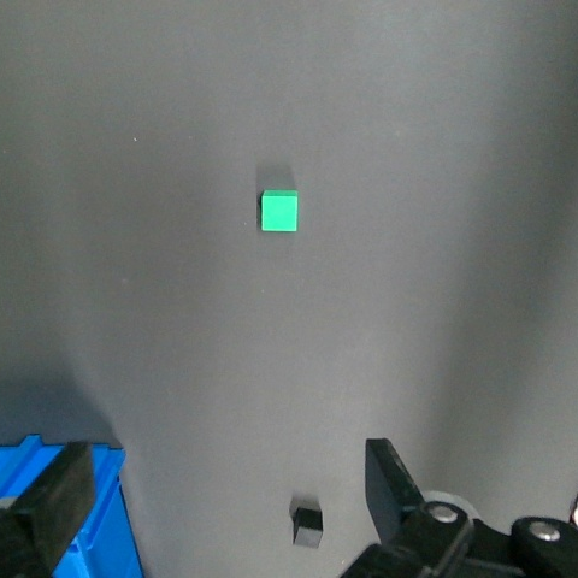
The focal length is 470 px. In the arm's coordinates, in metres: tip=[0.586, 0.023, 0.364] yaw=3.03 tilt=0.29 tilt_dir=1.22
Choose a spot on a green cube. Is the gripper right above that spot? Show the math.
Green cube: at (278, 204)
Going straight down, the gripper lands at: (273, 230)
Gap right in the image ≈ 0.006 m
Gap up in the image ≈ 0.034 m
Image right, in the arm's axes = (cos(yaw), sin(yaw)) = (cos(3.03), sin(3.03)) = (-0.994, 0.111)
Image up, in the arm's axes = (-sin(yaw), cos(yaw)) = (-0.111, -0.994)
Move = gap right × image right + gap up × image up = 0.006 × (-0.994, 0.111) + 0.034 × (-0.111, -0.994) = (-0.010, -0.033) m
New position = tip + move = (0.586, 0.023) + (-0.010, -0.033) = (0.576, -0.010) m
Length of the move = √((-0.010)² + (-0.033)²) = 0.034 m
Lined up (within 0.02 m)? 0.034 ≥ 0.02, so no
